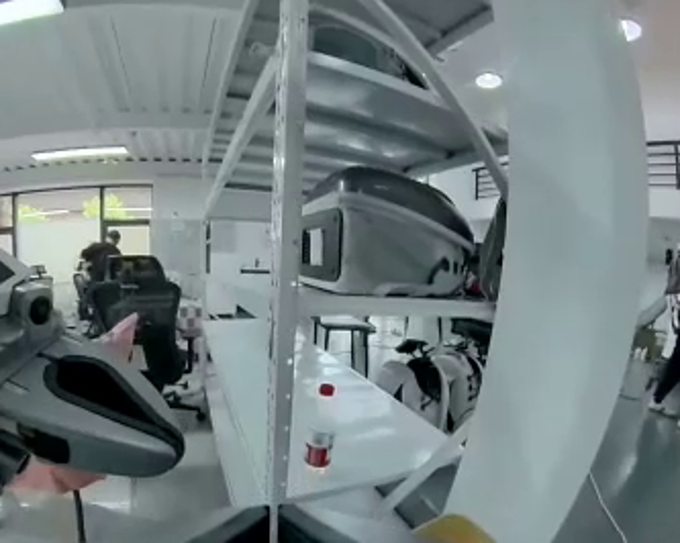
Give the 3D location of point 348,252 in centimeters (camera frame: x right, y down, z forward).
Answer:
(1.5, -3.7, 60.4)

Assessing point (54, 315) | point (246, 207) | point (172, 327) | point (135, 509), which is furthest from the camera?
point (246, 207)

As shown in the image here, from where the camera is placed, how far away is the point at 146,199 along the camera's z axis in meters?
4.719

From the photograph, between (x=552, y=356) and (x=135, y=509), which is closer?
(x=552, y=356)

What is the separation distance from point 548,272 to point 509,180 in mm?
203

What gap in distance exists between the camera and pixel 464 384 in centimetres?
138.1

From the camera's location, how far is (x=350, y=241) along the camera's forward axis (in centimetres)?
60.1

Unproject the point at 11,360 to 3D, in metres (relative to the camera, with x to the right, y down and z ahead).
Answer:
(-0.159, 0.032, 0.096)

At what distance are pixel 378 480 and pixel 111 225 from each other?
5692 millimetres

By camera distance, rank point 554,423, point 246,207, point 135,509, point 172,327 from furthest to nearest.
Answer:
point 246,207 → point 172,327 → point 135,509 → point 554,423

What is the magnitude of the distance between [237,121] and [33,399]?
5.899 feet

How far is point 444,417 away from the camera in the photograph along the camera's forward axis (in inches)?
49.68

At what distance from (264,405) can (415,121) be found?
36.52 inches

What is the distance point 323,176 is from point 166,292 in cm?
107.0

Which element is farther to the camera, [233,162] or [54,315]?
[233,162]

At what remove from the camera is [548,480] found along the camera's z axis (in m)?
0.463

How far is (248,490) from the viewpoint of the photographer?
3.487ft

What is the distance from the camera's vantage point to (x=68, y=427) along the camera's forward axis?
0.091 m

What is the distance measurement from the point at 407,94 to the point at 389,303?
41.6cm

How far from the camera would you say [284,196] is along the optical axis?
0.451m

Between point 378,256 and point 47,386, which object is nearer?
point 47,386

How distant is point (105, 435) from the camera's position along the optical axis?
101 mm

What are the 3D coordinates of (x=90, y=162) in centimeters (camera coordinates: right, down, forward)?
(-399.2, -211.6, 430.1)
